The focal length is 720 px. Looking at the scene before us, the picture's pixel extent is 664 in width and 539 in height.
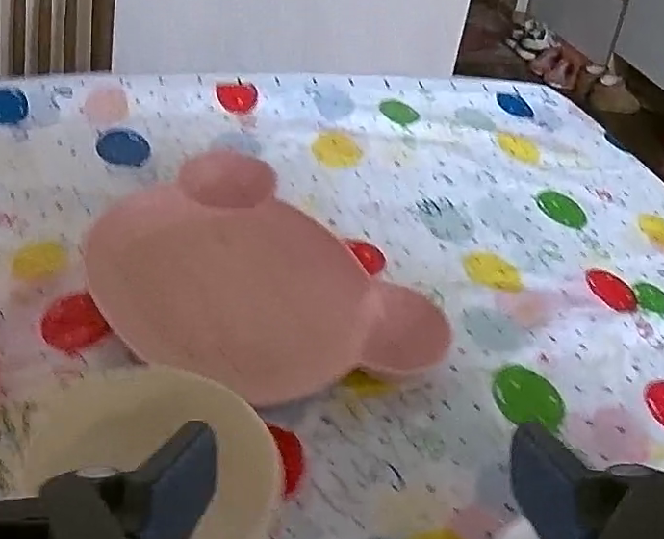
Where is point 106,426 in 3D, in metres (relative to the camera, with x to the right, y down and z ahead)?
(-0.104, 0.072, 0.316)

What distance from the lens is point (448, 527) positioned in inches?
13.75

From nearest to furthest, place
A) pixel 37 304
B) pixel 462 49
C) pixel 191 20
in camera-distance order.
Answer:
pixel 37 304 < pixel 191 20 < pixel 462 49

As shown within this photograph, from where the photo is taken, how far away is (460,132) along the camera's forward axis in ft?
2.21

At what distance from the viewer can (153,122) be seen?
1.987 feet

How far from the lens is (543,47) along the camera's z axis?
2.84m

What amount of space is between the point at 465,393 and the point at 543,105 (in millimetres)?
448

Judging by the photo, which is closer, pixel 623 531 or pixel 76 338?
pixel 623 531

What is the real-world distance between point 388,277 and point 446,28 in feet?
3.77

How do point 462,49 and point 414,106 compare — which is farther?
point 462,49

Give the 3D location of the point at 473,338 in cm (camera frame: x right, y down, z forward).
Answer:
(9.1, 4.5, 45.9)

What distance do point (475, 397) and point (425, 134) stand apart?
0.31 m

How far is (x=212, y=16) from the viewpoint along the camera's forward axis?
4.324 ft

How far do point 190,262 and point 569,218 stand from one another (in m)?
0.32

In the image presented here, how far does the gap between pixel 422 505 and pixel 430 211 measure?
0.27 metres

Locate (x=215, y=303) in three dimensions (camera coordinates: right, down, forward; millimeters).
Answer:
(-73, 21, 449)

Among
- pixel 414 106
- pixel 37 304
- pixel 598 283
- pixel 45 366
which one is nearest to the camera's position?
pixel 45 366

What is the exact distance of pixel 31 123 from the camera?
0.58 metres

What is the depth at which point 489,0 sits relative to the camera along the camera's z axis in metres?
3.25

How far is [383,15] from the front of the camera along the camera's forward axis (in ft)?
4.69

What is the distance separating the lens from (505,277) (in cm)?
51.5

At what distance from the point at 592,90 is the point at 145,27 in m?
1.94

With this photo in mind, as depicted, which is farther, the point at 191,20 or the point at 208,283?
the point at 191,20
